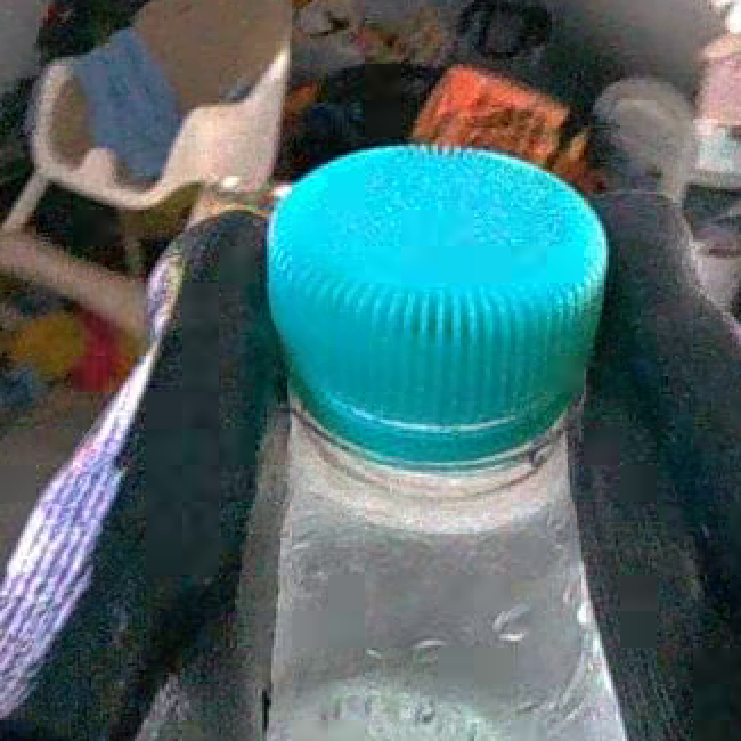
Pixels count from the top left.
(1) In the real world, how wide is the teal cap in mm?
Solution: around 28 mm
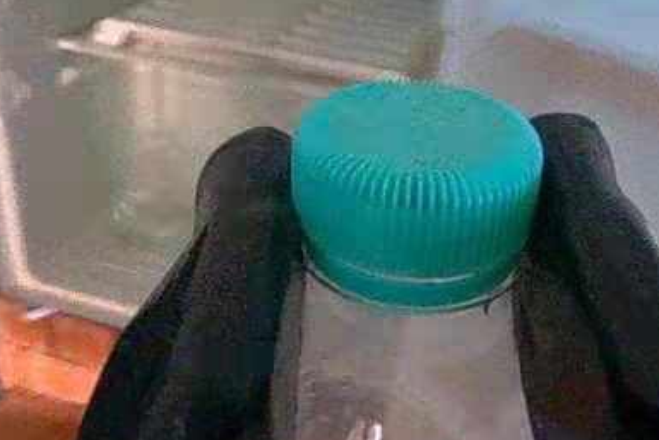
(2) In the real world, how wide is the teal screw cap in mm?
Solution: around 27 mm
